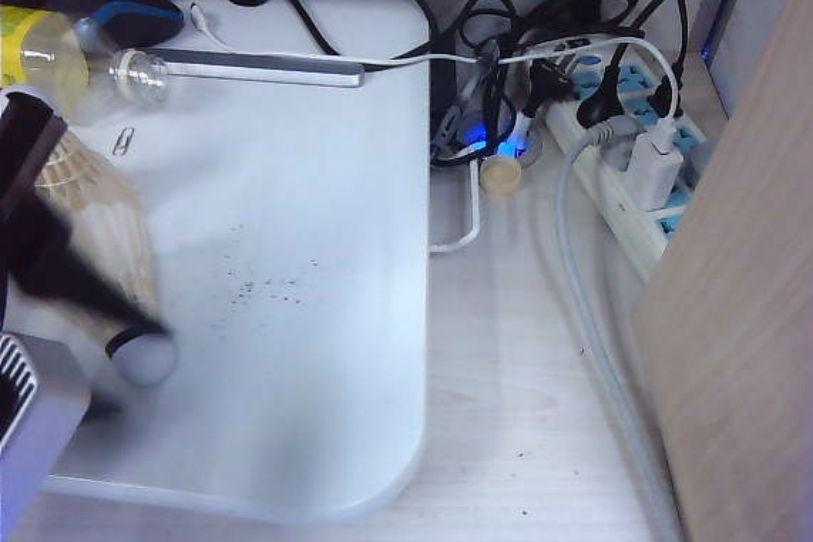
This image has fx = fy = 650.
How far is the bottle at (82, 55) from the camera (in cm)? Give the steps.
True size ~ 6.9 cm
Opposite edges: (72, 120), (88, 18)
Apparent size = sqrt((88 - 72)**2 + (120 - 18)**2) = 103 px
Distance from the camera = focal length * true size / apparent size = 650 * 6.9 / 103 = 43.5 cm
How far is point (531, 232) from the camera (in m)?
0.47
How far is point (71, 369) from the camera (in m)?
0.23
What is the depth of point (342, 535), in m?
0.34
